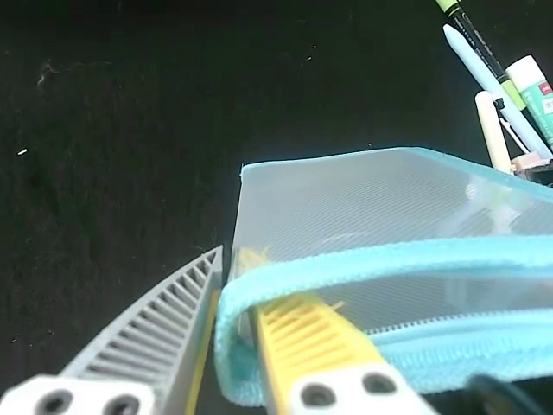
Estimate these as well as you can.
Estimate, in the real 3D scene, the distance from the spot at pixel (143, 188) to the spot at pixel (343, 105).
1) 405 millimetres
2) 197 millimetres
2
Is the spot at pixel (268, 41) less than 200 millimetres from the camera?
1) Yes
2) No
2
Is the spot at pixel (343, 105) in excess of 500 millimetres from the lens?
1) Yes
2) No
2
